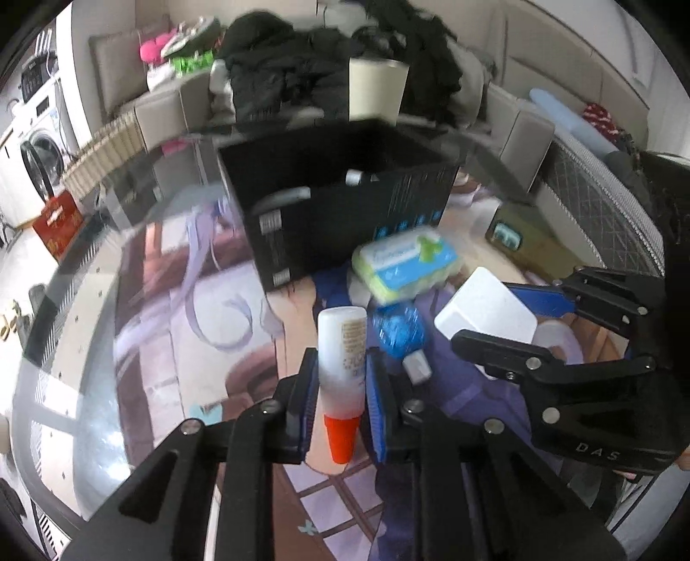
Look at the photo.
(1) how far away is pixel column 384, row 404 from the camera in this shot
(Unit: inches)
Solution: 3.2 inches.
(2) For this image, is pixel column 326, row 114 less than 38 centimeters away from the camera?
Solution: Nope.
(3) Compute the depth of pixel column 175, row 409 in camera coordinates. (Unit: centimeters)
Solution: 13.2 centimeters.
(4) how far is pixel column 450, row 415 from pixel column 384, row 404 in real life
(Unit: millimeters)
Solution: 92 millimeters.
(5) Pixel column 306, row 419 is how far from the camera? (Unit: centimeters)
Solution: 7.7 centimeters.
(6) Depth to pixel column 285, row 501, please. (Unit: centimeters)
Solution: 10.9 centimeters.
